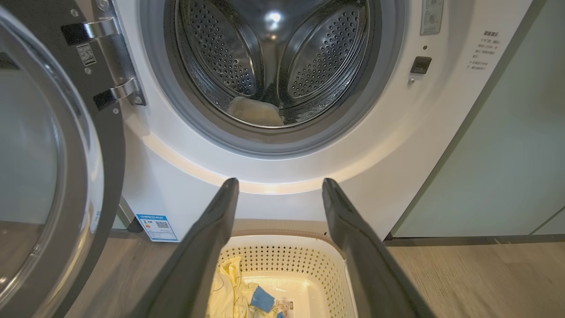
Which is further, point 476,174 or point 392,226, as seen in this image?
point 392,226

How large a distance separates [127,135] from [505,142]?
62.8 cm

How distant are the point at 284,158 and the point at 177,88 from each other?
20.7 cm

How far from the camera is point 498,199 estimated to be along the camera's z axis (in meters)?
0.447

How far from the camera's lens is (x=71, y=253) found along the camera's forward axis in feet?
0.607

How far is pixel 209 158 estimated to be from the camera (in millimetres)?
391

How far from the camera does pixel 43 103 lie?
6.58 inches

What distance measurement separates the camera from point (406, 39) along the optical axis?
26.9 cm

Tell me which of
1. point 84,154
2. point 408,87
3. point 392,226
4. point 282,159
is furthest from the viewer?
point 392,226

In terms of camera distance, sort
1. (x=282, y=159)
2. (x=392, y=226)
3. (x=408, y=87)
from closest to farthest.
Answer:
1. (x=408, y=87)
2. (x=282, y=159)
3. (x=392, y=226)

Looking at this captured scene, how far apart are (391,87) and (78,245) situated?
408mm

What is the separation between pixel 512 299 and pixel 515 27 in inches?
25.92

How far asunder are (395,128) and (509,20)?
18.5 cm

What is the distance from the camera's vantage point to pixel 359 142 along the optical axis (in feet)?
1.217

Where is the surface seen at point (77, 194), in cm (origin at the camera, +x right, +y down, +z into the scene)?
(-20.4, 3.9, 20.6)

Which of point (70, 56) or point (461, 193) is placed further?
point (461, 193)

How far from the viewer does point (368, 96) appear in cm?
31.7

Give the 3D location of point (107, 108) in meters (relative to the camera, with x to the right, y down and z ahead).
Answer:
(-0.219, -0.059, 0.264)

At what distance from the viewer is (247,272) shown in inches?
20.17

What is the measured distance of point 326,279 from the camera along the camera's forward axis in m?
0.477

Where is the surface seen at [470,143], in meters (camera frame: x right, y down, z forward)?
(0.316, -0.019, 0.350)

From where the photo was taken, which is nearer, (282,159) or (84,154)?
(84,154)

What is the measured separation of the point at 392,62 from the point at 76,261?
0.413 meters
